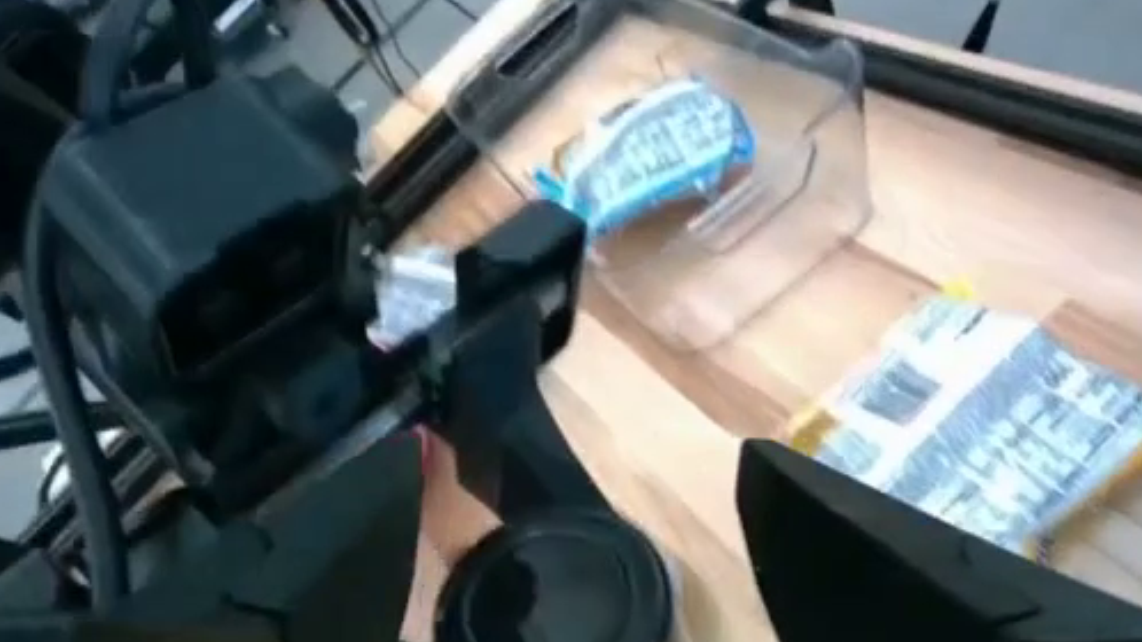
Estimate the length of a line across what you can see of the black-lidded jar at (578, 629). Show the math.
Actual span ~ 4.3 cm
Opposite edges: (436, 629), (682, 629)
Span in pixels = 682 - 436 = 246 px
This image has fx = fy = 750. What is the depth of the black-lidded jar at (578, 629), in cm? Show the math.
Depth = focal length * actual span / span in pixels = 750 * 4.3 / 246 = 13.1 cm
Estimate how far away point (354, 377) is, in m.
0.168
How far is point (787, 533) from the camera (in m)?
0.087
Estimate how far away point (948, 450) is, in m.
0.301
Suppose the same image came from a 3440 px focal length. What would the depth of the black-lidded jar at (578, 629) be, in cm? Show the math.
Depth = focal length * actual span / span in pixels = 3440 * 4.3 / 246 = 60.1 cm
